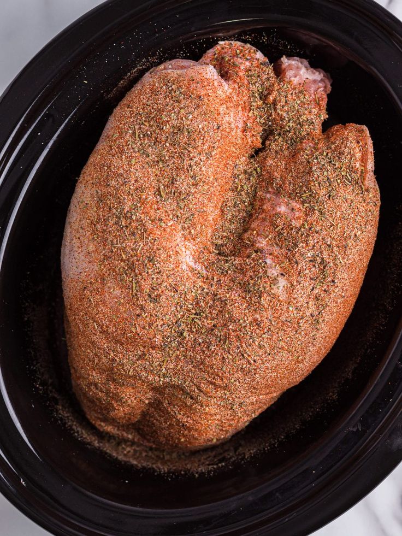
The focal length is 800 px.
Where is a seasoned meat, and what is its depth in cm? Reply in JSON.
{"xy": [212, 246], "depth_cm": 47.3}
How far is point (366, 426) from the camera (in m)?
0.475
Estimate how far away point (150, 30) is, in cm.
47.4
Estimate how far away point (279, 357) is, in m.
0.472
